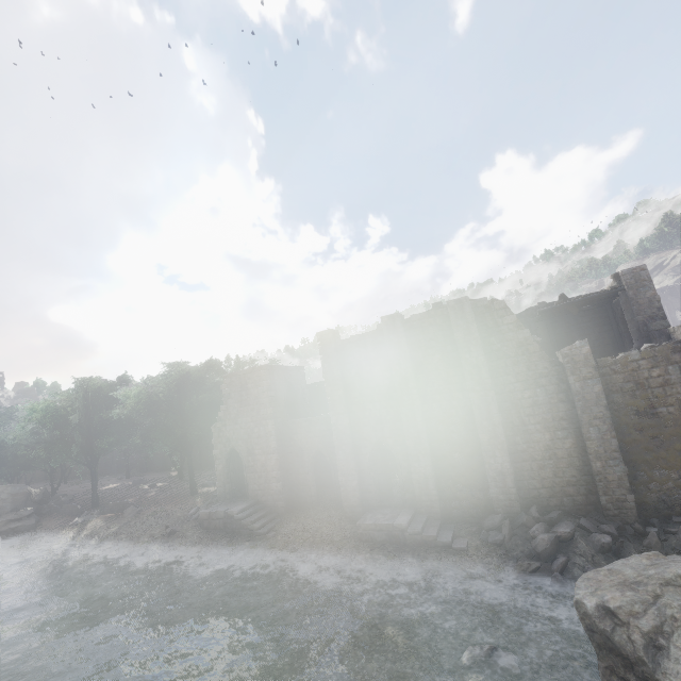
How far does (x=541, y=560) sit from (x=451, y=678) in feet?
23.3

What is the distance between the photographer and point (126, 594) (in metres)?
18.6

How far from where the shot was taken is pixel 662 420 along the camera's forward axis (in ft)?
53.8

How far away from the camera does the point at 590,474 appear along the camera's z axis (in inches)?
687

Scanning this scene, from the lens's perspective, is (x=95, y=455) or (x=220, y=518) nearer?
(x=220, y=518)

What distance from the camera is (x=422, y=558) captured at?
1748 centimetres

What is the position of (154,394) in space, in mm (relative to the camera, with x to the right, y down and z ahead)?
(-16777, 4855, 30766)

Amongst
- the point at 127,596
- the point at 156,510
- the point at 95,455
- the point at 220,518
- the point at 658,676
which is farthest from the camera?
the point at 95,455

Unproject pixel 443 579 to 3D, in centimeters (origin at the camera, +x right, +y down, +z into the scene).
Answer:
(479, 1115, 1589)

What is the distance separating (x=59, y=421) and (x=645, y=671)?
40680 millimetres

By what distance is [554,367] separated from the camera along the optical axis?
18.5 m

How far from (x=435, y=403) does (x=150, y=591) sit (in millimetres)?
19067

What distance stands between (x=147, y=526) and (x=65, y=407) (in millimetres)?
14728

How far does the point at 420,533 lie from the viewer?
18.4 m

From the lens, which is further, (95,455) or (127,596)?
(95,455)

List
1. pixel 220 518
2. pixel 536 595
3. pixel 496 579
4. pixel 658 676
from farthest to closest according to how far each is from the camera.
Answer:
pixel 220 518 > pixel 496 579 > pixel 536 595 > pixel 658 676

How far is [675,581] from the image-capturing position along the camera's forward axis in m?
9.96

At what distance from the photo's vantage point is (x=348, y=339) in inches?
940

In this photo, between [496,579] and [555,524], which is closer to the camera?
[496,579]

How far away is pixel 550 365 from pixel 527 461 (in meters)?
5.40

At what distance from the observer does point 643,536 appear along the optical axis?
15.9m

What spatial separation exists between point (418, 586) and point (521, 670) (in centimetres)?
522

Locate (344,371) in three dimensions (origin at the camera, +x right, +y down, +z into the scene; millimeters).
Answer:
(260, 2194, 23797)
